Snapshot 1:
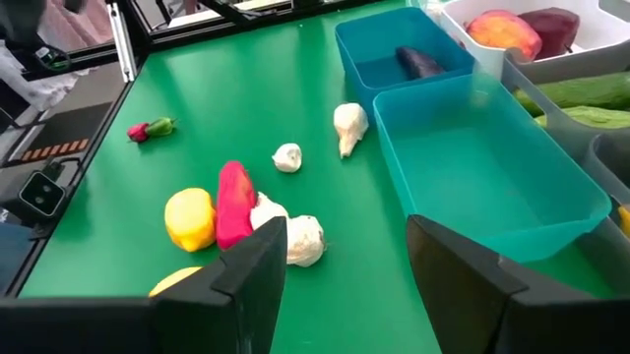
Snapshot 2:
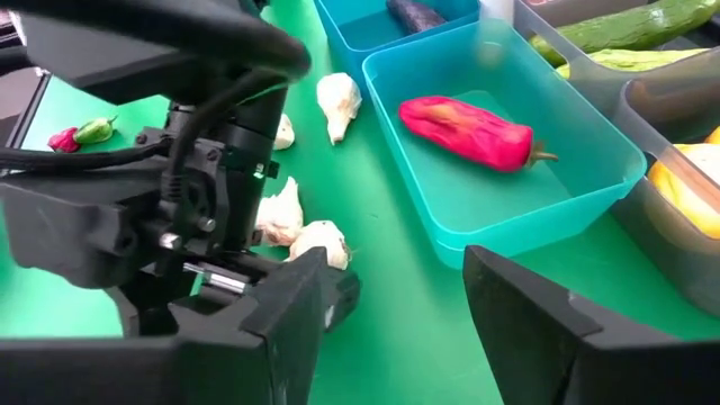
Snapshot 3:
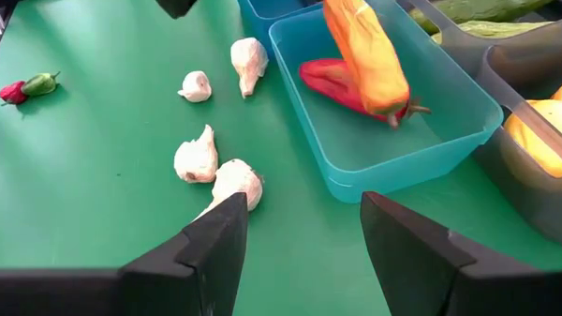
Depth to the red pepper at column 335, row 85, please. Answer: 11.8 in
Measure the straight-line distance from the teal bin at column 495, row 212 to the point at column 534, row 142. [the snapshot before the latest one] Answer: 2.5 in
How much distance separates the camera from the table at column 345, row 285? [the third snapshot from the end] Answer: 10.7 in
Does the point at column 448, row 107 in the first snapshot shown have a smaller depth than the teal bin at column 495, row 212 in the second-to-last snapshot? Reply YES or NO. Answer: NO
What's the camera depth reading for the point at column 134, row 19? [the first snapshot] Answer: 25.9 in
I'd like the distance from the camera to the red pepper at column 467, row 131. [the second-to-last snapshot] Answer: 11.2 in
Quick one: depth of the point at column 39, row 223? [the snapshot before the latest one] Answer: 4.8 in
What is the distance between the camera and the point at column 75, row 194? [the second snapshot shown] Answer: 4.8 in
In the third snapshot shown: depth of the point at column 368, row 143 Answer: 11.2 in
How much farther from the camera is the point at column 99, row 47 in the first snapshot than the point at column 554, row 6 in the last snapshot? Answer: 15.6 in
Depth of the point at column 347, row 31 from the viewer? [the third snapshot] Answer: 9.4 in
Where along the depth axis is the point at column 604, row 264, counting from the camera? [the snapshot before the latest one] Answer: 9.5 in
